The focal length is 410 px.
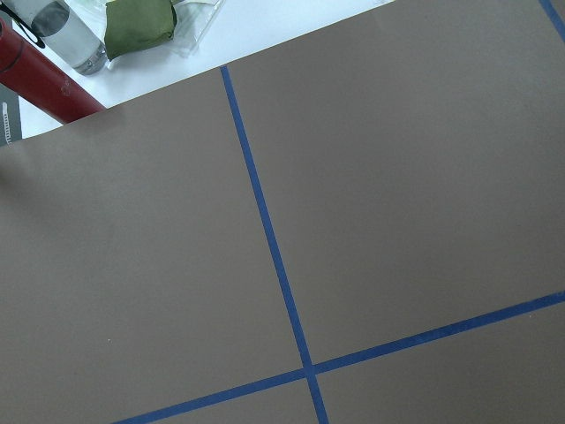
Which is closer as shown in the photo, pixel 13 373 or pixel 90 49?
pixel 13 373

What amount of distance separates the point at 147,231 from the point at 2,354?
0.230 m

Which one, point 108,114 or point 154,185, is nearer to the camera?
point 154,185

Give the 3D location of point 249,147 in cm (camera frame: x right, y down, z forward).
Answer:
(-4.1, -8.3, 50.8)

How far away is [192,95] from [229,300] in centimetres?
27.2

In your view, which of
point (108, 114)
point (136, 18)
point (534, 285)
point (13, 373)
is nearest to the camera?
point (534, 285)

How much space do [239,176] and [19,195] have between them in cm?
30.5

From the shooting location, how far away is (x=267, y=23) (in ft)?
2.108

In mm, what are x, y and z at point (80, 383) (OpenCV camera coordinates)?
(-231, 194, 469)

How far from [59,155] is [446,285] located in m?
0.511

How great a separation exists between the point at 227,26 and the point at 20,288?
48.1cm

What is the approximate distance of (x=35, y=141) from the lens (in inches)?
22.30

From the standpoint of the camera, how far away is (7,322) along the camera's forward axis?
19.85 inches

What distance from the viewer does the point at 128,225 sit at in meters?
0.509

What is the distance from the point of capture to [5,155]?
0.570m

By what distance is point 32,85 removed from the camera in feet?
1.643

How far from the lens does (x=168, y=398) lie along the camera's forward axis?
0.447m

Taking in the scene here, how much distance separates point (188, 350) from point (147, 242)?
0.137 metres

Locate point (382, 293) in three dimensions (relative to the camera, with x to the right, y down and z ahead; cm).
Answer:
(10.6, 8.4, 43.5)

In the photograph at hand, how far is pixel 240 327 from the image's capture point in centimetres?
45.3

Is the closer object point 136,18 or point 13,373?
point 13,373

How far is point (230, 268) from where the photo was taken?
18.58 inches

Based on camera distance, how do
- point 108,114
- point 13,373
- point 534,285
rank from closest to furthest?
1. point 534,285
2. point 13,373
3. point 108,114
